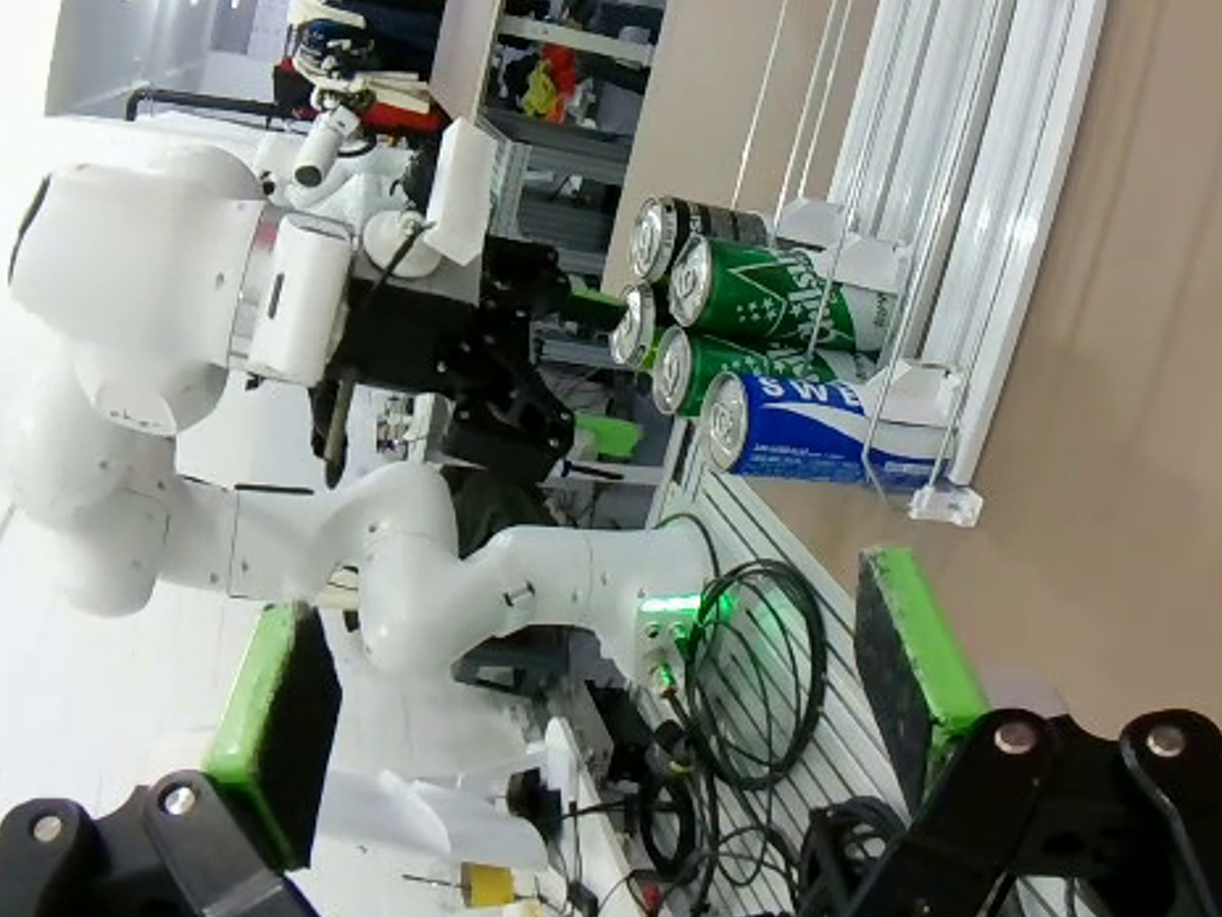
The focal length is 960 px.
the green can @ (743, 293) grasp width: 5.5 cm
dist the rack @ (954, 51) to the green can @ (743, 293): 20.4 cm
